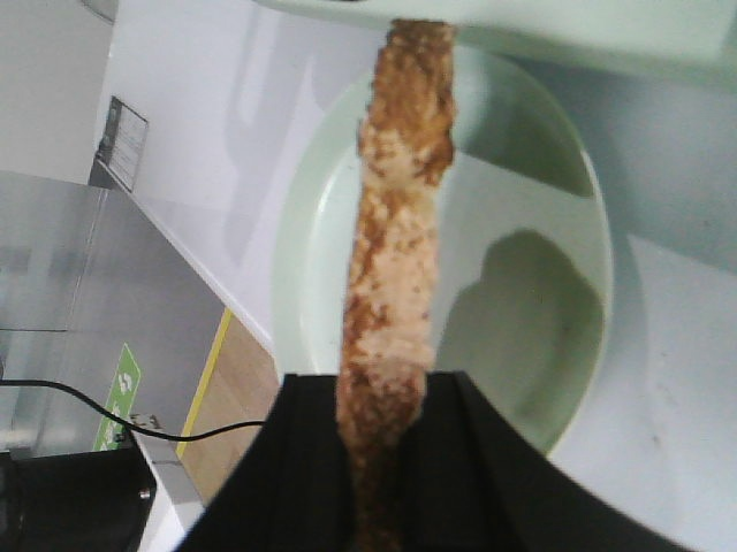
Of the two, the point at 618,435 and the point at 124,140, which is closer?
the point at 618,435

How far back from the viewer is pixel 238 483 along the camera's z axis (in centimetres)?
8.5

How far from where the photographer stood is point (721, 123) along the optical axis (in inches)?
6.49

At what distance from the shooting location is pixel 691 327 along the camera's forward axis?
167 mm

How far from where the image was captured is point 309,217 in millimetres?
298

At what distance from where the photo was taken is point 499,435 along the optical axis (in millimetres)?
91

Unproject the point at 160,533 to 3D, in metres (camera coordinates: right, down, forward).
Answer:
(-0.153, 0.203, 0.429)

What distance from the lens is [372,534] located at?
9.5 cm

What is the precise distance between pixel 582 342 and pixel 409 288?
0.356 ft

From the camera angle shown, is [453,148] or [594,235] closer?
[453,148]

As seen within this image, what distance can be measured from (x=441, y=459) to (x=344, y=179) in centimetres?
20.9

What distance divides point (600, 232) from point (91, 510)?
0.41 metres

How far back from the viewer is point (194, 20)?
459mm

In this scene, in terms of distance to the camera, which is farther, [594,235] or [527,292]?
[527,292]

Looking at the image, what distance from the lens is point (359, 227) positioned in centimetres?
9.2

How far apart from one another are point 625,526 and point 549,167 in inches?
5.61

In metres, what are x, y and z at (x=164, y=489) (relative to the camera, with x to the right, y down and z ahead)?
(-0.152, 0.171, 0.431)
